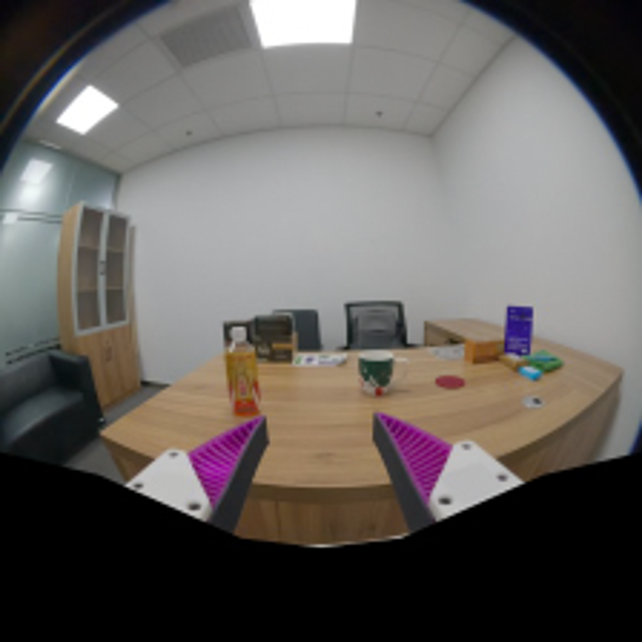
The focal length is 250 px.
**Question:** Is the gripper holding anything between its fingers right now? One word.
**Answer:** No

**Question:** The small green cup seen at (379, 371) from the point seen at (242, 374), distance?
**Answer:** about 0.31 m

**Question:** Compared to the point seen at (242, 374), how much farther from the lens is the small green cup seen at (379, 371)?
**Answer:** about 0.10 m

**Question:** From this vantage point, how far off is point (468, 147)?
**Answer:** about 1.32 m

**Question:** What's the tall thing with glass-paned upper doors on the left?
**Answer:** A wooden cabinet

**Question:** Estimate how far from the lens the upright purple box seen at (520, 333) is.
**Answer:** about 0.71 m

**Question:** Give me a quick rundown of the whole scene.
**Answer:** It's a small office with white walls, a glass partition and ceiling light panels, seen through a fisheye lens with two gripper fingers at the bottom. A wooden desk in the middle holds a drink bottle, a mug and assorted small items. Behind it are dark chairs, with a wooden cabinet and a black sofa off to the left.

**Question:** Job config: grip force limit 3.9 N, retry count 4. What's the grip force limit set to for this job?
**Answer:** The grip force limit is 3.9 N.

